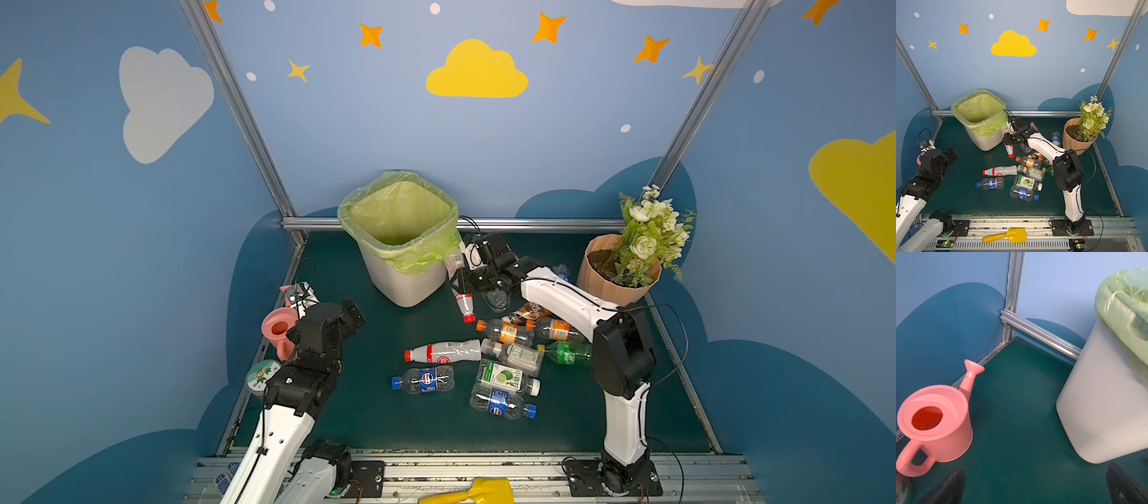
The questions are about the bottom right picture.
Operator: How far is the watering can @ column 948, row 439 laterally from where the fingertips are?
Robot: 13.1 centimetres left.
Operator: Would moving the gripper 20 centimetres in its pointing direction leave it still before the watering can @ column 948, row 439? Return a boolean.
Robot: False
